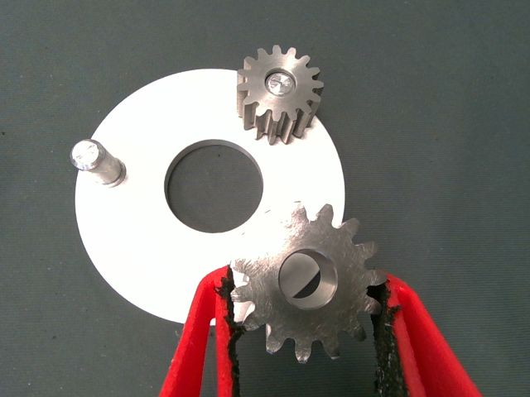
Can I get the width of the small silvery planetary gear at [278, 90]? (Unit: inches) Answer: 1.5 in
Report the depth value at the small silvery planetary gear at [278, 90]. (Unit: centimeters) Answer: 14.7 cm
